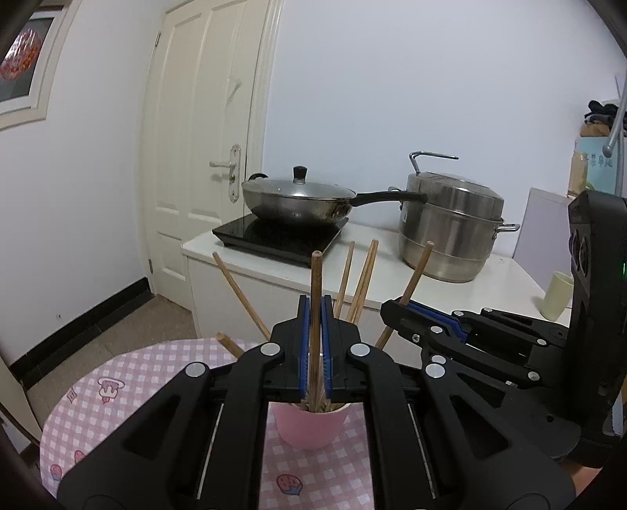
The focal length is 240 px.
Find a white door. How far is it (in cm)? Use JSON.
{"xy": [203, 157], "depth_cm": 101.1}
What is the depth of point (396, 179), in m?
0.803
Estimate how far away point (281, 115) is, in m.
0.848
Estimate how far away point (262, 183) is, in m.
0.634
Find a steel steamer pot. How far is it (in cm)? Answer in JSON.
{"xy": [451, 227], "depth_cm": 47.3}
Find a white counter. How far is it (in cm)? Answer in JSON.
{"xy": [501, 282], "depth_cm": 53.7}
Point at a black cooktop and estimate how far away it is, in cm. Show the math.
Position in the image: (274, 235)
Edge pixels: (218, 238), (333, 243)
Apparent size = √((333 - 218)² + (243 - 238)²) = 115 px
True size ≈ 27.8 cm
Depth = focal length · true size / apparent size = 240 · 27.8 / 115 = 58.0 cm
